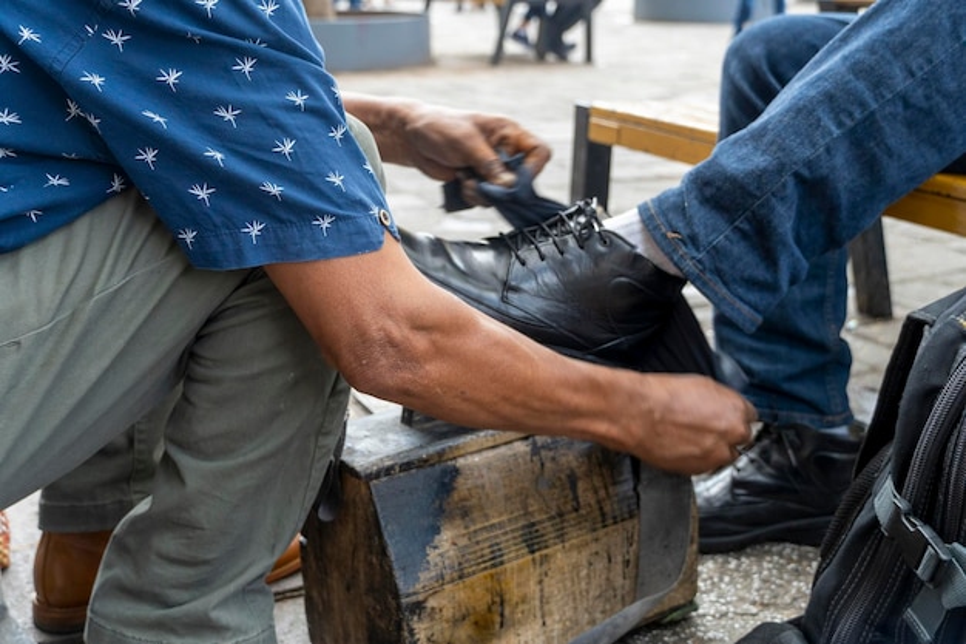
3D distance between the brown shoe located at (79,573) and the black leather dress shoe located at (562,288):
1.8 feet
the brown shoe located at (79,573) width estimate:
0.3 feet
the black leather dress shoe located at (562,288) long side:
0.9 feet
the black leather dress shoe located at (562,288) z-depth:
5.3 feet
